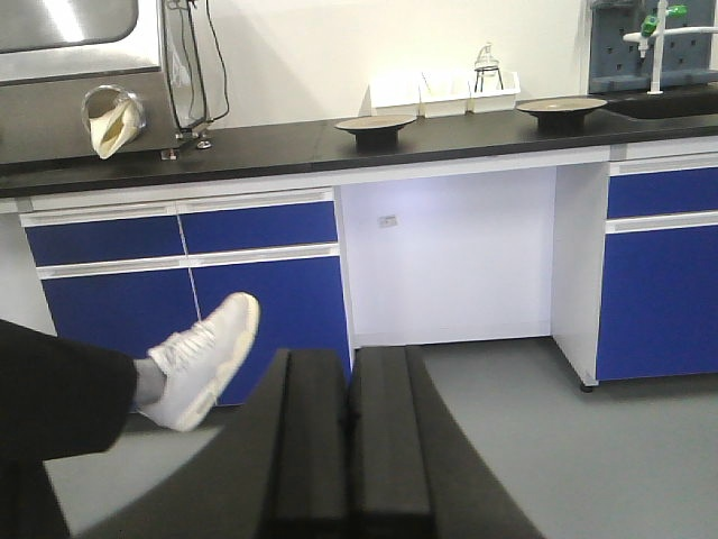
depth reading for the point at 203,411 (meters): 1.03
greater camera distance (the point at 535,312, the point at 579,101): point at 535,312
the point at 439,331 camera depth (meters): 1.89
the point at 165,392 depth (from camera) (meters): 0.98
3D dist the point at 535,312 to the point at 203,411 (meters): 1.22
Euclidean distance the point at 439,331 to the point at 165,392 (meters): 1.11
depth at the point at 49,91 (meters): 1.41
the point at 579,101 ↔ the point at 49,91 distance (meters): 1.38
